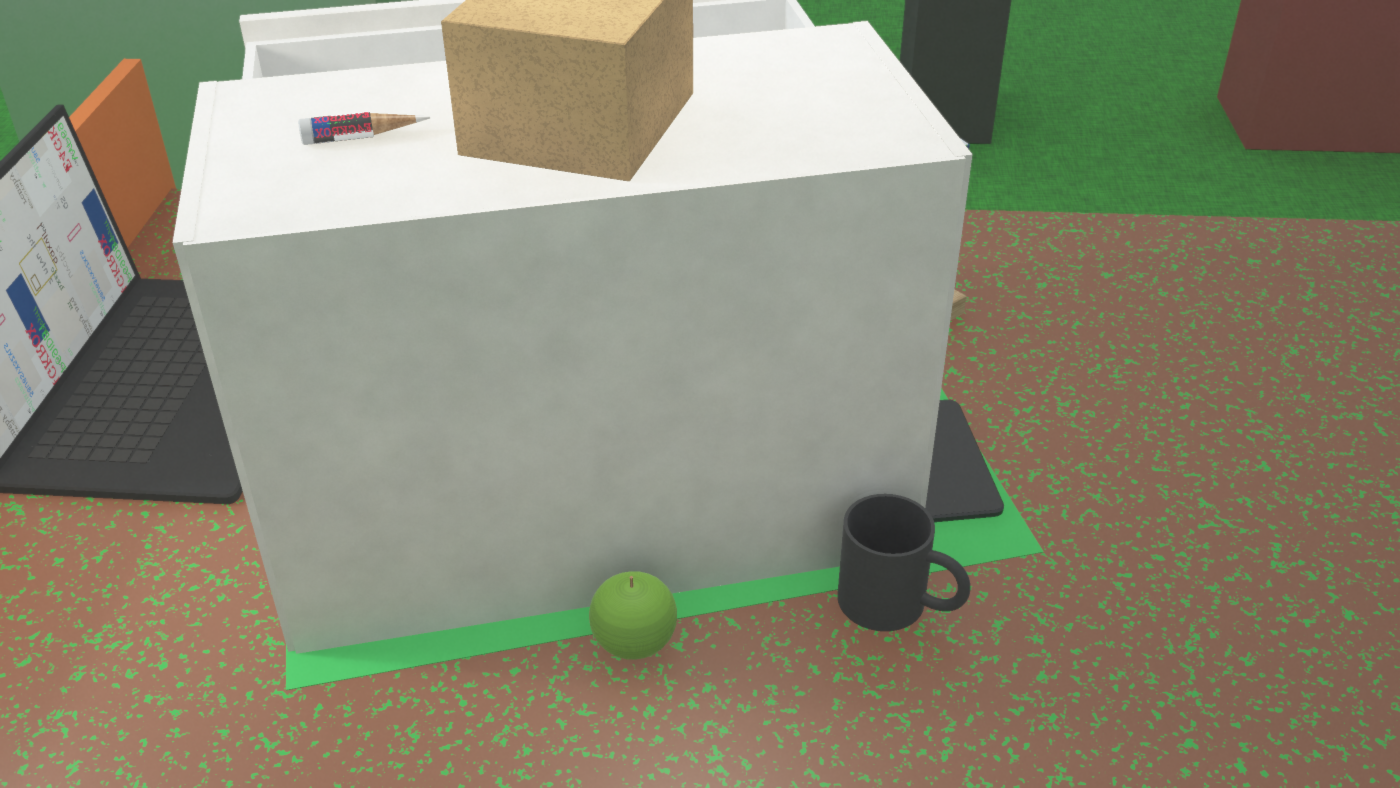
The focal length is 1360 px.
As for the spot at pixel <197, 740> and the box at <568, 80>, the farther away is the spot at pixel <197, 740>.
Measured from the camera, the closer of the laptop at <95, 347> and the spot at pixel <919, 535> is the spot at pixel <919, 535>.
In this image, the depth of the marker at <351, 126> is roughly 94 cm.
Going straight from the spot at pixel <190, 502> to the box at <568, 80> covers 58 cm.
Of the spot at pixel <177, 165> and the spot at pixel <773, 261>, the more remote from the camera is the spot at pixel <177, 165>.
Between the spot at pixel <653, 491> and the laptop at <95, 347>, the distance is 68 cm.
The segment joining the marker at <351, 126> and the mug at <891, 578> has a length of 52 cm.
